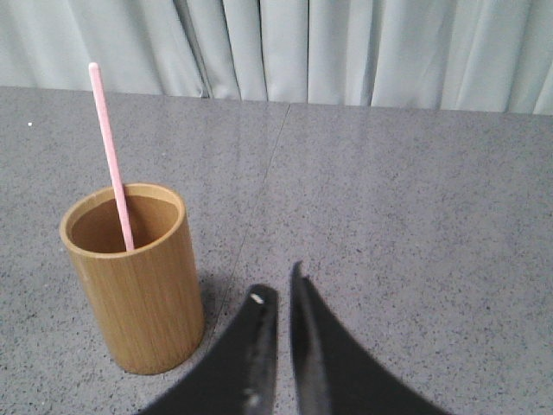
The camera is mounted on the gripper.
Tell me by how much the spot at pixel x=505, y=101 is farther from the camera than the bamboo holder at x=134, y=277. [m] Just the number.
0.411
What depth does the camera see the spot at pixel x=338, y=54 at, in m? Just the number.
0.691
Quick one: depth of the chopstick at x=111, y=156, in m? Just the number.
0.309
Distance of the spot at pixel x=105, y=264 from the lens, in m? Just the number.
0.265
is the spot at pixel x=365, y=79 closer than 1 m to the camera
Yes
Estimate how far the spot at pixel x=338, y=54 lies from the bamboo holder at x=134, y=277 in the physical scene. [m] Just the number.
0.540
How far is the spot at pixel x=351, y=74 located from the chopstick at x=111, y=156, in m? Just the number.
0.500
